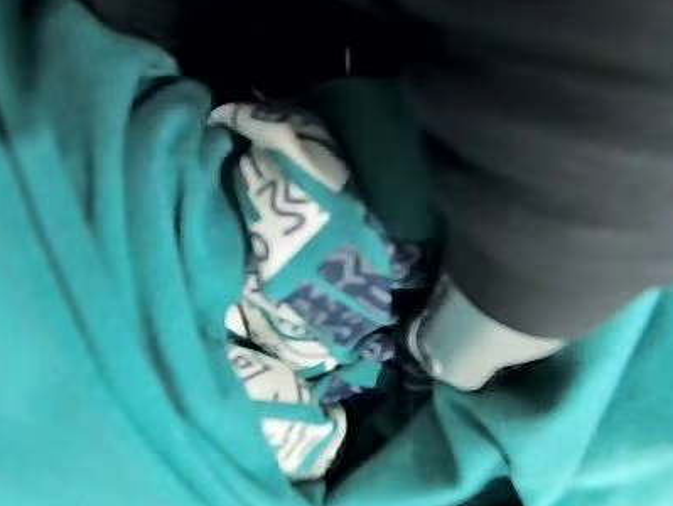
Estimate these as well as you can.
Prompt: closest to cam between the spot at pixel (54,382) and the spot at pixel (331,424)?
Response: spot at pixel (54,382)

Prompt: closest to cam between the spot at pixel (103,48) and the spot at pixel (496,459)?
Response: spot at pixel (103,48)

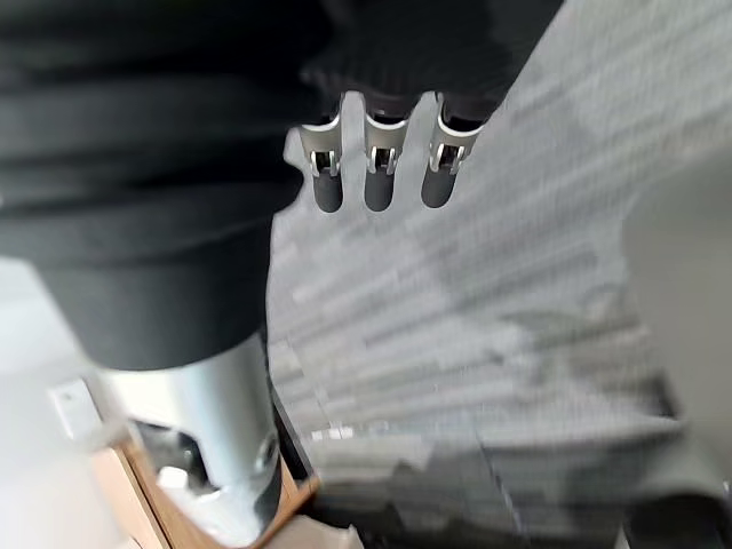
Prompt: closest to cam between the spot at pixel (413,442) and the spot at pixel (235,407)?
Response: spot at pixel (235,407)

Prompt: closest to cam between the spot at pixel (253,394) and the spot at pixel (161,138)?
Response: spot at pixel (161,138)

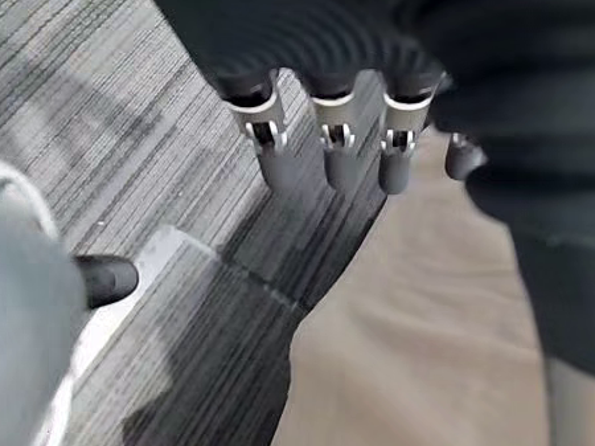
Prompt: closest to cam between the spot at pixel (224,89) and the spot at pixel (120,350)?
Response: spot at pixel (224,89)

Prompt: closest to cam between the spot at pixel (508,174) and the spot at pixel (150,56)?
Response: spot at pixel (508,174)

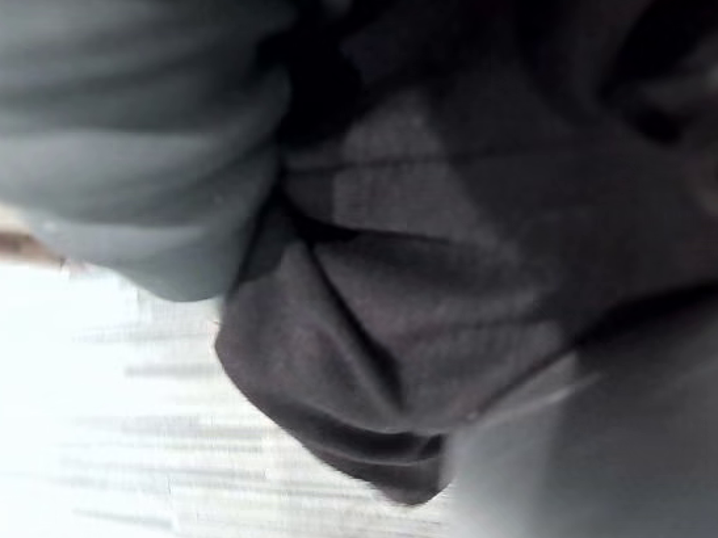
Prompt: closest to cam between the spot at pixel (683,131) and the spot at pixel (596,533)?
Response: spot at pixel (683,131)

